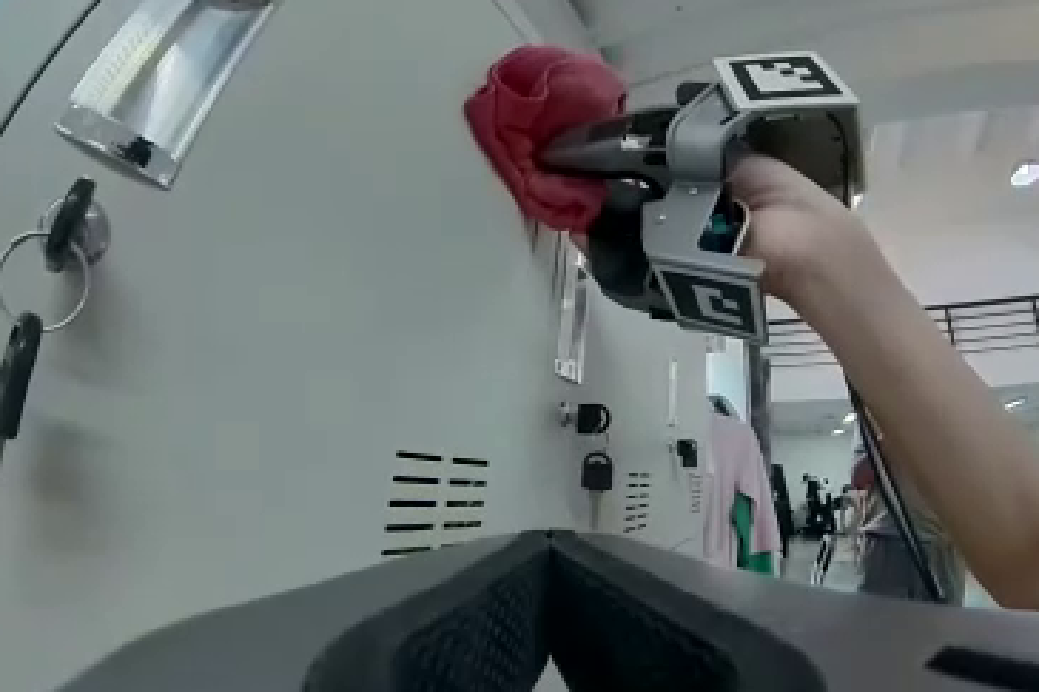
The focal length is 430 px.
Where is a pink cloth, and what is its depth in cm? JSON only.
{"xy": [542, 92], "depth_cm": 23.8}
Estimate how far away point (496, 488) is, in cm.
24.2
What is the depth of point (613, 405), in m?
0.40
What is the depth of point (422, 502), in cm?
19.5
